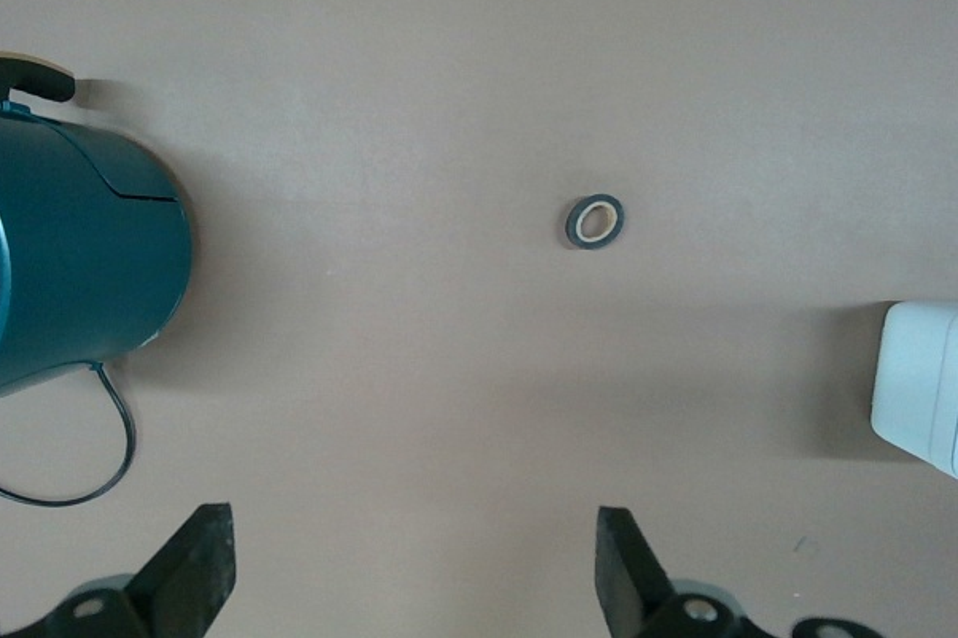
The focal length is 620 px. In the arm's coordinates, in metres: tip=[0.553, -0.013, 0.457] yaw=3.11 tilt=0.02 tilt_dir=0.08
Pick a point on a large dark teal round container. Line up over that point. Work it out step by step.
Large dark teal round container: pixel (50, 244)
Where the gripper would land: (452, 334)
Offset right in the image ≈ -0.267 m
Offset up in the image ≈ 0.092 m
Image right, in the arm's axes = (cos(yaw), sin(yaw)) = (cos(3.11), sin(3.11)) = (-1.000, 0.032)
Image up, in the arm's axes = (-sin(yaw), cos(yaw)) = (-0.032, -1.000)
Move = offset right × image right + offset up × image up = -0.267 × (-1.000, 0.032) + 0.092 × (-0.032, -1.000) = (0.264, -0.101) m
Target = tip + move = (0.553, -0.013) + (0.264, -0.101) = (0.817, -0.114) m
Length of the move = √(0.264² + (-0.101)²) = 0.283 m
Lined up already (within 0.02 m)? 0.283 ≥ 0.02, so no
